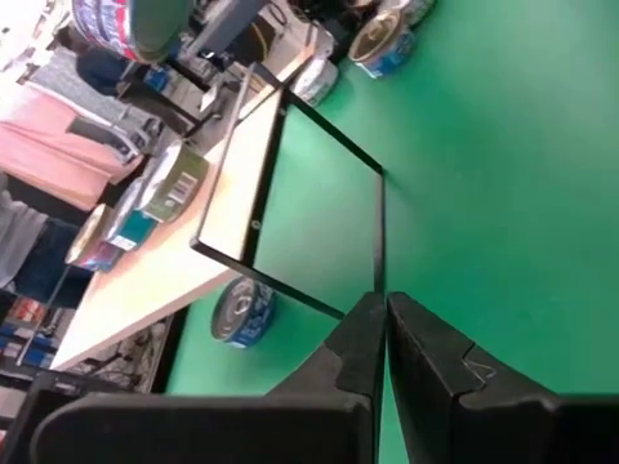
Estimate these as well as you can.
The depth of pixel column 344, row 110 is 61 cm.
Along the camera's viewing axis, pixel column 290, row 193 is 61 cm out.
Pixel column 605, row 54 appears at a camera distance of 31 cm.
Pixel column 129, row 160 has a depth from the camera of 485 cm.
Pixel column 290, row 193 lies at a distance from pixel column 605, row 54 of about 41 cm.
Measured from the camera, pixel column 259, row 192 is 32 cm away.
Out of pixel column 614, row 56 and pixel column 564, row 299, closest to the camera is pixel column 564, row 299.
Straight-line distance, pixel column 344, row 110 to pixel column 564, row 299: 44 cm.
